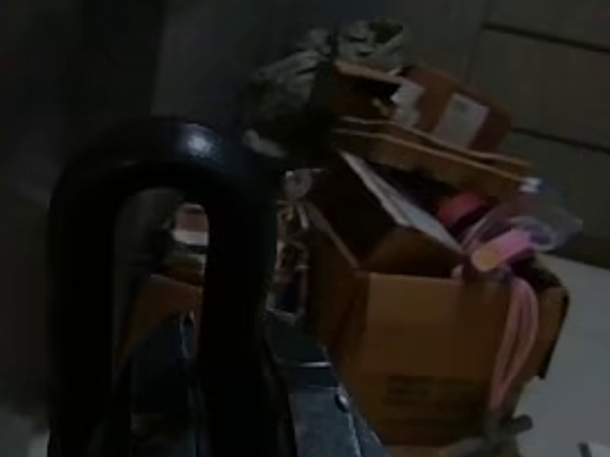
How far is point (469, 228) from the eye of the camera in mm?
1570

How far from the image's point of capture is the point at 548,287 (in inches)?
58.51

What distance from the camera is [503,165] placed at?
1.584 meters

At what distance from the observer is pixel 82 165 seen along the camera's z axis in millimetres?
85

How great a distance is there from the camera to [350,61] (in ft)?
5.799

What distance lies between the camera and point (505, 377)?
1.473 meters

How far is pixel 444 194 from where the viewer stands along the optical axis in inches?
62.50

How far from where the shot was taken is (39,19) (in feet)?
2.723

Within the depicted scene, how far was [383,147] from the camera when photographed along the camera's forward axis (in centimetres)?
154.7
